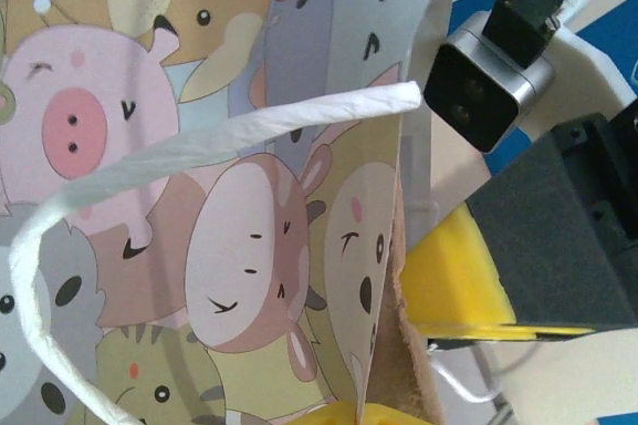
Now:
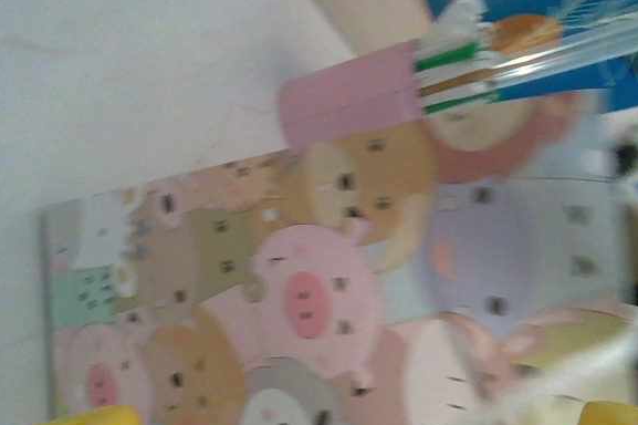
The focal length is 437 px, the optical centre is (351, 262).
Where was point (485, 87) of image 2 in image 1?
out of view
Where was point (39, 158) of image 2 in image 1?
out of view
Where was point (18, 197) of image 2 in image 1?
out of view
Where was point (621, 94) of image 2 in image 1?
out of view
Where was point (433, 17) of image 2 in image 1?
out of view
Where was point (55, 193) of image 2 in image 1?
out of view
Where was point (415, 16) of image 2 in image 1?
out of view
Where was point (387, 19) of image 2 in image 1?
out of view
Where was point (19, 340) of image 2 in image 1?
out of view
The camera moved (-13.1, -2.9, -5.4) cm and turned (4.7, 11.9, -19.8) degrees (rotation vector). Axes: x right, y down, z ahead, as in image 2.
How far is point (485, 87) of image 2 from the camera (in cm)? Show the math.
In image 1: out of view, so can't triangulate
Depth ≈ 39.0 cm
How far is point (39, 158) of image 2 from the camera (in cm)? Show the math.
In image 1: out of view, so can't triangulate
Depth ≈ 24.3 cm
